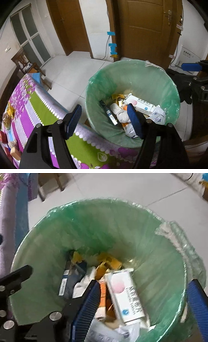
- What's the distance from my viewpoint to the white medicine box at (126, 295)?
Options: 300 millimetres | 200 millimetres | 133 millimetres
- 300 millimetres
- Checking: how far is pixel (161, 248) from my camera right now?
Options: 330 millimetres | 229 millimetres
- 229 millimetres
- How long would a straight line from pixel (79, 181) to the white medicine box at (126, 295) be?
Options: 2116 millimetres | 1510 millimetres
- 1510 millimetres
